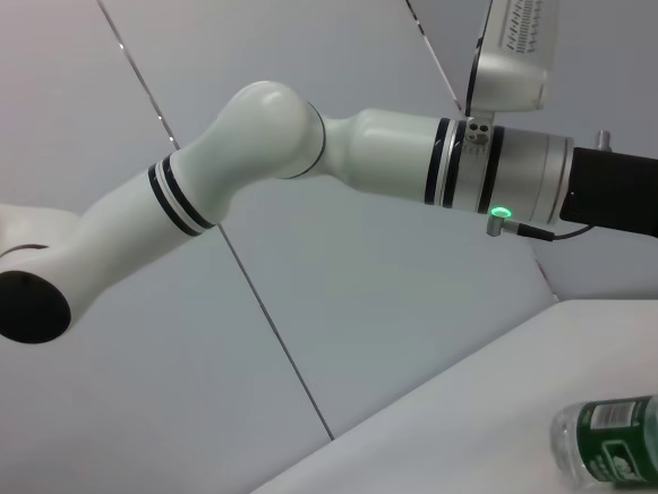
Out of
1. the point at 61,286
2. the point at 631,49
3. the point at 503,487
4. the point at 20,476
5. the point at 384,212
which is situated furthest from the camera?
the point at 384,212

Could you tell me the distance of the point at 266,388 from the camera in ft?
3.01

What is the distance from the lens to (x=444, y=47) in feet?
3.24

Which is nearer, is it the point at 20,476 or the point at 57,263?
the point at 57,263

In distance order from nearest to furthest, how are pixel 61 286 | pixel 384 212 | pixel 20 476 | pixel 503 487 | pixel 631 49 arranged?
pixel 61 286 → pixel 503 487 → pixel 631 49 → pixel 20 476 → pixel 384 212

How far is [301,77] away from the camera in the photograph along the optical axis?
95.5 cm

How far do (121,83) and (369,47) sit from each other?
0.35 meters

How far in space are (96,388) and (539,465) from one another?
0.55m

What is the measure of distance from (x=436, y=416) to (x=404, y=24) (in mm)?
556

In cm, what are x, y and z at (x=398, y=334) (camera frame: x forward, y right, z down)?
(96.6, 9.8, 12.4)

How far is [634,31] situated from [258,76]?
1.543 feet

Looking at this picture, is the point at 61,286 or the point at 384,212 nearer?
the point at 61,286

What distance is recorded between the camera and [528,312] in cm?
101.6

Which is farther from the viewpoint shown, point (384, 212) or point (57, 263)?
point (384, 212)

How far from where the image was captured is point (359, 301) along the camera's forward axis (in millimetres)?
955

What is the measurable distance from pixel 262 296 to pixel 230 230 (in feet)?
0.32

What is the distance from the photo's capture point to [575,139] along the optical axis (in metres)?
0.84

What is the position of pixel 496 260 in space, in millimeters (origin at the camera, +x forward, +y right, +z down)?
(1010, 247, 19)

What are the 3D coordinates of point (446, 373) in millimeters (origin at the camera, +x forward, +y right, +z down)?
(958, 164, 177)

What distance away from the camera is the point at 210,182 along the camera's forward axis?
0.48 meters

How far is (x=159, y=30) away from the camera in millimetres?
908

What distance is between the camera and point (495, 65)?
16.51 inches

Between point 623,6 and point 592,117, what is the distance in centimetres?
13.7
